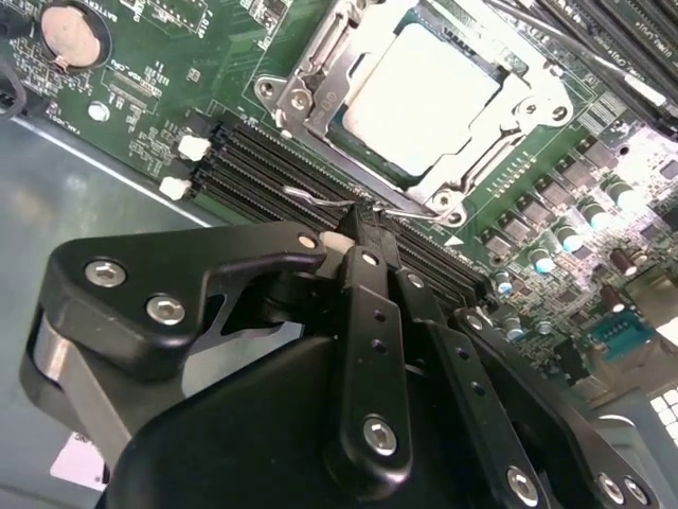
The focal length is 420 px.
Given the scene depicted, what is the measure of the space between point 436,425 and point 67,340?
6.7cm

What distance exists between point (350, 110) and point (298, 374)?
0.349 ft

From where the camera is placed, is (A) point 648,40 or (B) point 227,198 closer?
(A) point 648,40

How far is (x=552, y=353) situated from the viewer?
0.748ft

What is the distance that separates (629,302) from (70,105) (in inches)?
10.32

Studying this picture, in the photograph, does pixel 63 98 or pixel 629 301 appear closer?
pixel 63 98

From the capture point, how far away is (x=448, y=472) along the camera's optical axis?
0.070m

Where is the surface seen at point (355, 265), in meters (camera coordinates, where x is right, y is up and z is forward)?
(0.005, -0.003, 0.112)

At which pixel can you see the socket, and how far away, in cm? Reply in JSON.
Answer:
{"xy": [278, 93], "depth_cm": 15.7}

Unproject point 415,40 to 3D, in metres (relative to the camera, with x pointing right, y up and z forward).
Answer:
(0.026, 0.069, 0.137)

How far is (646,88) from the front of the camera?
14.6 centimetres

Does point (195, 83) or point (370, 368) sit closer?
point (370, 368)

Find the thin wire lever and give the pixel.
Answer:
(298, 192)

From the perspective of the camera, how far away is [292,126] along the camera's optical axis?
160 mm

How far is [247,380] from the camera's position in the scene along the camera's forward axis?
0.070 meters

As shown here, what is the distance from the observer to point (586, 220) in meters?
0.173

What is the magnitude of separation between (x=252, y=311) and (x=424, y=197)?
0.308ft

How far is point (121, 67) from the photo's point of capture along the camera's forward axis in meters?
0.157

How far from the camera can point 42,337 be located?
71 mm
